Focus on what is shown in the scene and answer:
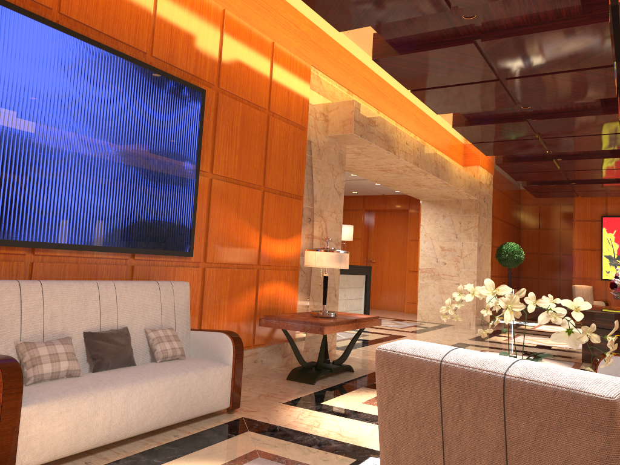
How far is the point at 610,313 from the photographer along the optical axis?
675 cm

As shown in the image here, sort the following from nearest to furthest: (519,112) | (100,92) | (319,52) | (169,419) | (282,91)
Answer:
(169,419) → (100,92) → (282,91) → (319,52) → (519,112)

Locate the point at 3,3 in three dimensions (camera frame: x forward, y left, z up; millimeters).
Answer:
(3173, 1814, 1225)

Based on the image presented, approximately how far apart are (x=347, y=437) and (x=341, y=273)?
6718 millimetres

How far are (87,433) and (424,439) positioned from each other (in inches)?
92.0

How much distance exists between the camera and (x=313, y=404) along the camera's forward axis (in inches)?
171

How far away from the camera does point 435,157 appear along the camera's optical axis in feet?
30.3

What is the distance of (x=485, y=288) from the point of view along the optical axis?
2588 millimetres

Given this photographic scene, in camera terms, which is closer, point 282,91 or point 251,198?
point 251,198

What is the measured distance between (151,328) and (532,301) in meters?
2.56

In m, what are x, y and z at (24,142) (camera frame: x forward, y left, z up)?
(3.29, 1.75, 0.42)

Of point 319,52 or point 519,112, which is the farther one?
point 519,112

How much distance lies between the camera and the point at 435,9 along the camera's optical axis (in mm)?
4440

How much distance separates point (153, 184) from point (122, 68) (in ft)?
2.92

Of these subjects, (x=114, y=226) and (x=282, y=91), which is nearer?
(x=114, y=226)

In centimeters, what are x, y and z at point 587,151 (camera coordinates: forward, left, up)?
(945, -489, 106)

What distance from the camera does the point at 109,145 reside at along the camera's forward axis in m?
3.82

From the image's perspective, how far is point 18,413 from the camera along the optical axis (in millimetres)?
2555

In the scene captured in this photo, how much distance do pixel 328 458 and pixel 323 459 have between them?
0.04m

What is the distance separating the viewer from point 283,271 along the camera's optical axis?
579 cm

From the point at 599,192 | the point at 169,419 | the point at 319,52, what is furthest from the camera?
the point at 599,192

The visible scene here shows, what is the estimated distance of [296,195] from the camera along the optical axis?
19.9 feet

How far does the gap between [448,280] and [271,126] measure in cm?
758
